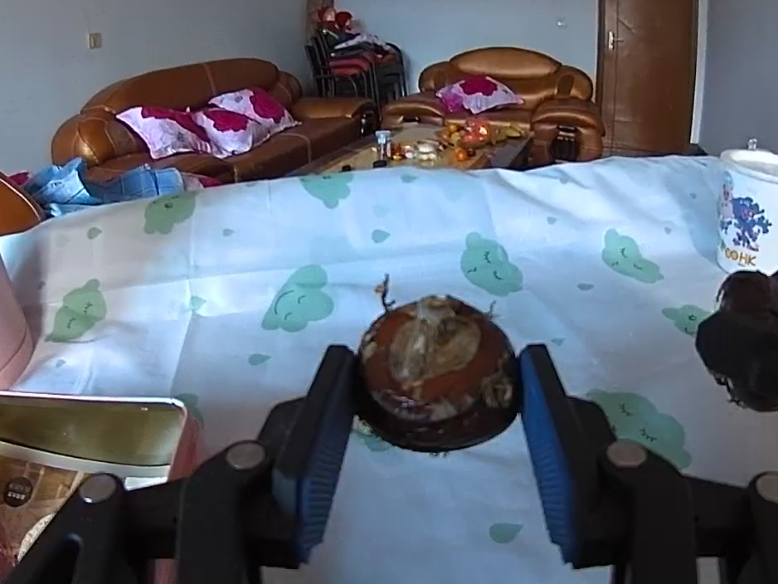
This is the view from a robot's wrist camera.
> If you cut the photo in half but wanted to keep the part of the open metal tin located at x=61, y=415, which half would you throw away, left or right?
right
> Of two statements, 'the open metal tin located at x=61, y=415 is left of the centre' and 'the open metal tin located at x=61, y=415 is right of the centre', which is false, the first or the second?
the second
